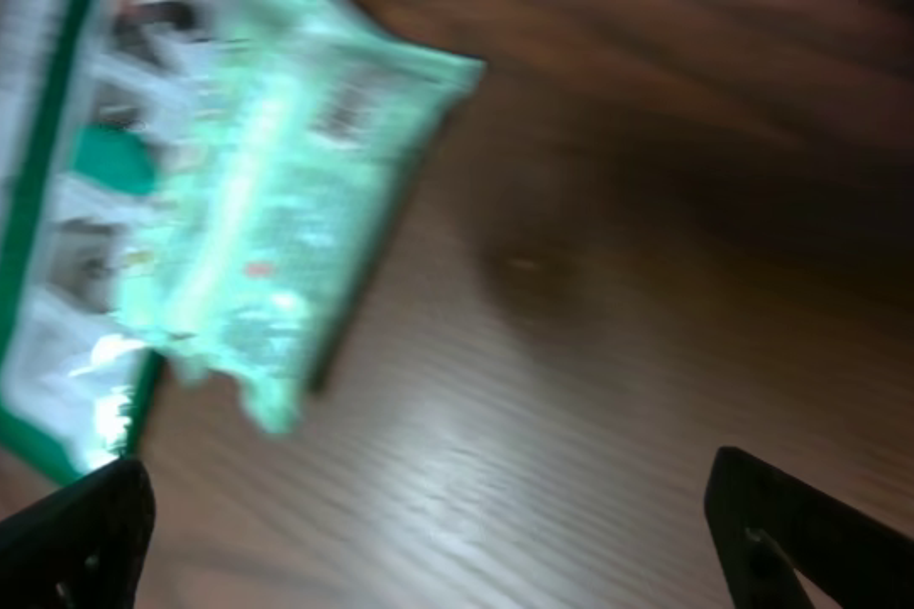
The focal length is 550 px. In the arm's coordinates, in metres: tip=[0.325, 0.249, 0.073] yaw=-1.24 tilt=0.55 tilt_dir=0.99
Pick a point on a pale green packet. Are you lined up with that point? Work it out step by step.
Pale green packet: pixel (249, 259)
Going straight down, the gripper lands at: (512, 415)
Gap right in the picture ≈ -0.078 m
Gap up in the picture ≈ 0.048 m
Picture right, in the arm's axes = (cos(yaw), sin(yaw)) = (cos(-1.24), sin(-1.24)) = (0.325, -0.946)
Picture up, in the arm's axes = (-sin(yaw), cos(yaw)) = (0.946, 0.325)
Move = gap right × picture right + gap up × picture up = -0.078 × (0.325, -0.946) + 0.048 × (0.946, 0.325) = (0.020, 0.089) m
Goal = tip + move = (0.325, 0.249) + (0.020, 0.089) = (0.345, 0.338) m
Length of the move = √(0.020² + 0.089²) = 0.091 m
Lined up (within 0.02 m)? 0.091 ≥ 0.02, so no
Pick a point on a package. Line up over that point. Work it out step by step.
Package: pixel (12, 345)
Going straight down, the gripper lands at: (512, 415)
Gap right in the picture ≈ -0.206 m
Gap up in the picture ≈ 0.016 m
Picture right, in the arm's axes = (cos(yaw), sin(yaw)) = (cos(-1.24), sin(-1.24)) = (0.325, -0.946)
Picture up, in the arm's axes = (-sin(yaw), cos(yaw)) = (0.946, 0.325)
Move = gap right × picture right + gap up × picture up = -0.206 × (0.325, -0.946) + 0.016 × (0.946, 0.325) = (-0.052, 0.200) m
Goal = tip + move = (0.325, 0.249) + (-0.052, 0.200) = (0.273, 0.449) m
Length of the move = √((-0.052)² + 0.200²) = 0.207 m
Already lined up (within 0.02 m)? 0.207 ≥ 0.02, so no
